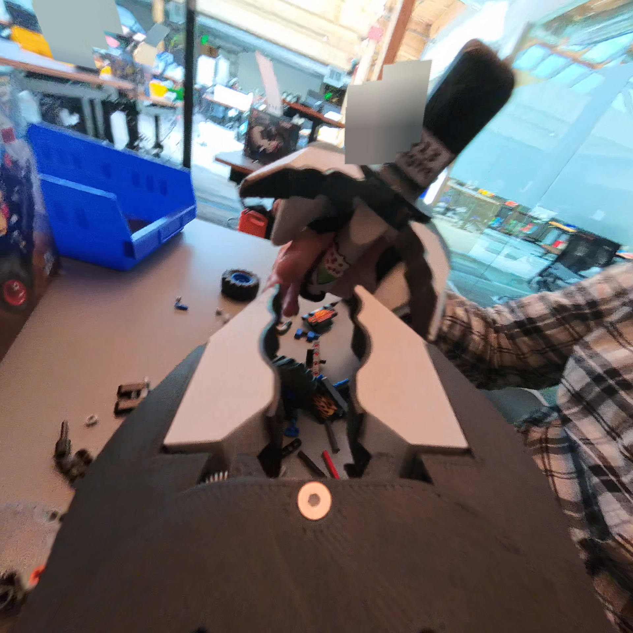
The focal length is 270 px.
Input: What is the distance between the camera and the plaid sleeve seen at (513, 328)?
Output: 354 millimetres
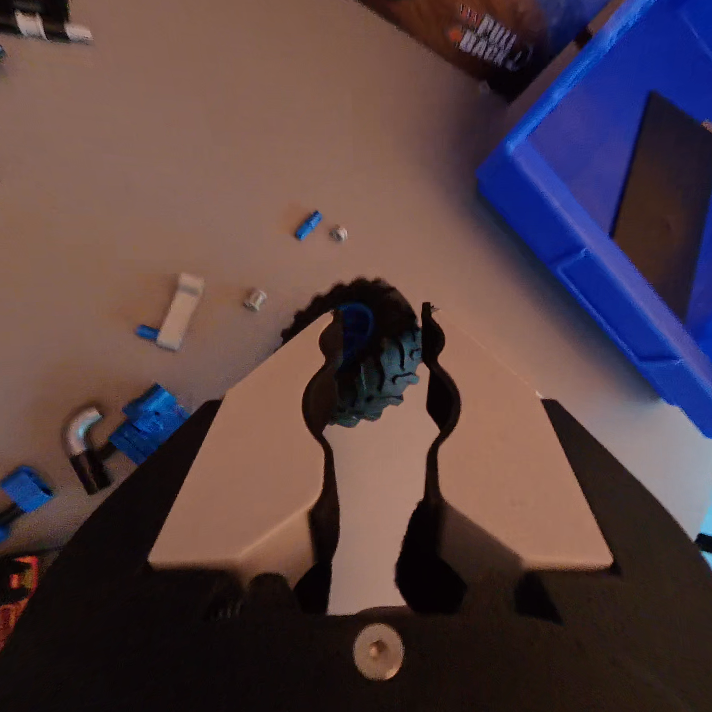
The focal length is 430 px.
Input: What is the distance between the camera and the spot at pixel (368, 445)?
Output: 205 millimetres
